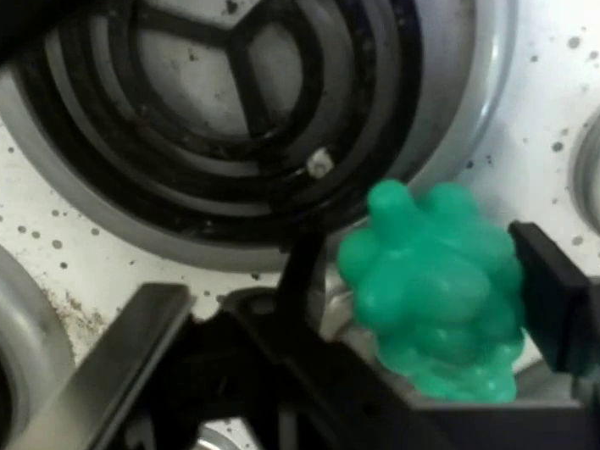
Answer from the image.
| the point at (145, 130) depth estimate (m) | 0.16 |
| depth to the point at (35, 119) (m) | 0.17 |
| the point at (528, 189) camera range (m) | 0.17 |
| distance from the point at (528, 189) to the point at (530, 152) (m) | 0.01 |
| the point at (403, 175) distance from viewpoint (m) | 0.16 |
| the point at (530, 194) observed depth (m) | 0.17 |
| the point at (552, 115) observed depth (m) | 0.16 |
